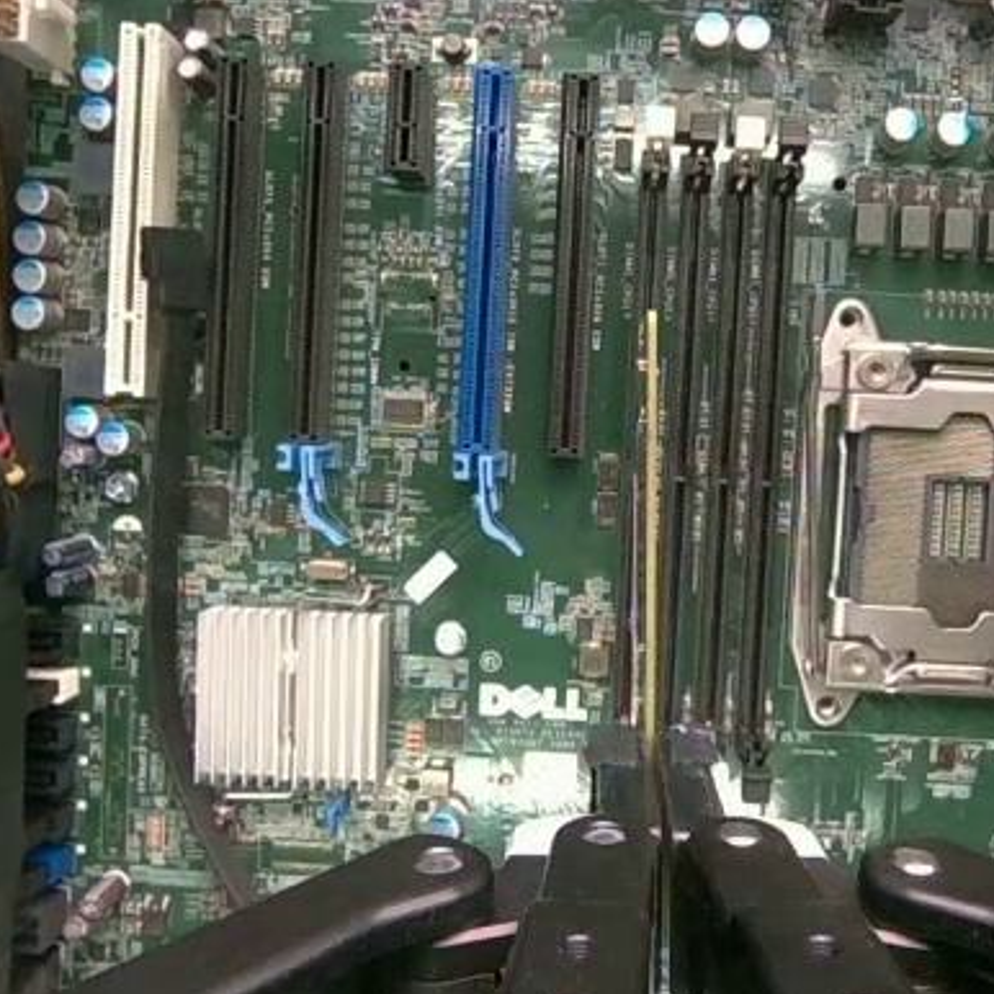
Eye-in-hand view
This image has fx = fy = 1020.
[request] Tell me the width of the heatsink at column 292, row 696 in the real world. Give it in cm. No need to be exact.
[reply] 5
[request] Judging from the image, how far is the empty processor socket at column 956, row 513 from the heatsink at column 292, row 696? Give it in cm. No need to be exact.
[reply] 17
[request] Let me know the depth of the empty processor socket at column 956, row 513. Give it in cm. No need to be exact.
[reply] 24
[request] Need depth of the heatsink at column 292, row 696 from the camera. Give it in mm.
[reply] 242
